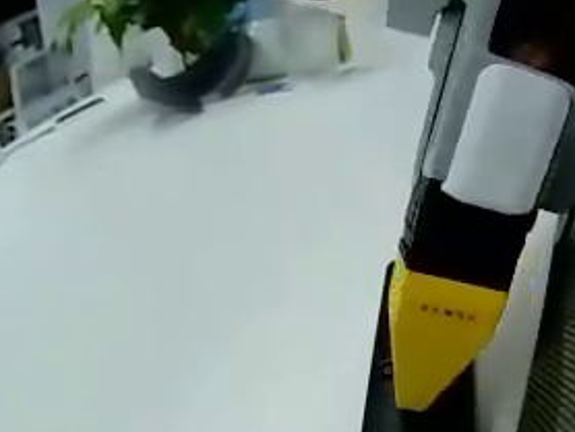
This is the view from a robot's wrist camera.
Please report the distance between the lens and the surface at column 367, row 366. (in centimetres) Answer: Approx. 16.2 cm.
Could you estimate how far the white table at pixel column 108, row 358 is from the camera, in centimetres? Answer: Approx. 20.2 cm.
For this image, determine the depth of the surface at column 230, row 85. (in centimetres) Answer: Approx. 59.6 cm.
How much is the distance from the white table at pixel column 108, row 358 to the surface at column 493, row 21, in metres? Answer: Approx. 0.212 m.
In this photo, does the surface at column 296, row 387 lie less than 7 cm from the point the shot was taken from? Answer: No.
